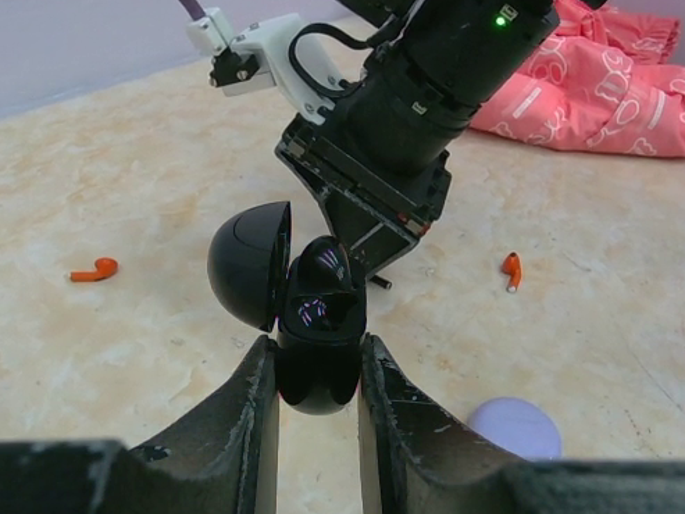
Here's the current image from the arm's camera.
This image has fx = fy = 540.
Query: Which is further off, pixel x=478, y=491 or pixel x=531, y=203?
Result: The farther one is pixel x=531, y=203.
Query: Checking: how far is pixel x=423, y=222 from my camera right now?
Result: The camera is 30.7 cm from pixel x=423, y=222.
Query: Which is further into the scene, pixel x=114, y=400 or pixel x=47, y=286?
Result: Looks like pixel x=47, y=286.
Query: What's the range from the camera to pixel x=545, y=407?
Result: Somewhere near 32.6 cm.
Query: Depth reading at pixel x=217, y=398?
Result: Depth: 9.7 cm.
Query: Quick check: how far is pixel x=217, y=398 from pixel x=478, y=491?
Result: Estimated: 6.5 cm.
